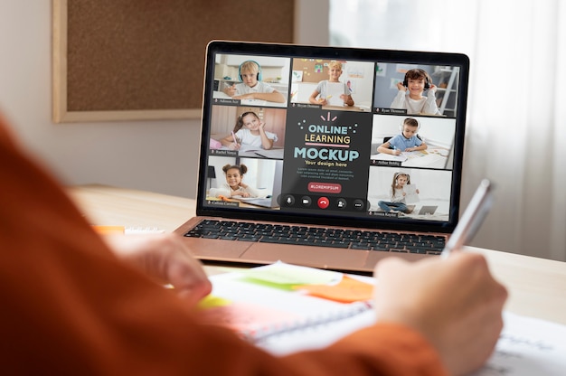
Prompt: How much distance separates the camera from the stylus pen?
Response: 94.4 centimetres

Prompt: How far back from the lens is the spot at pixel (147,260)?
Response: 102.0 centimetres

Prompt: distance from camera to the spot at pixel (59,240)?
Response: 68.6 centimetres

Prompt: What depth would a depth sensor at the camera report for the laptop keyboard?
Response: 128.5 centimetres

Prompt: The laptop seen at (325,155) and the laptop screen bezel seen at (334,54): distance?
Response: 11.7 centimetres

Prompt: Is the laptop less than 110 centimetres from the camera? (yes/no)
Response: No

Prompt: Which lies at a shorter distance from the camera: the spot at pixel (472,265) or the laptop screen bezel?
Response: The spot at pixel (472,265)

Prompt: In this picture, how far from the camera is the spot at pixel (159,323)?
Response: 70.5 centimetres

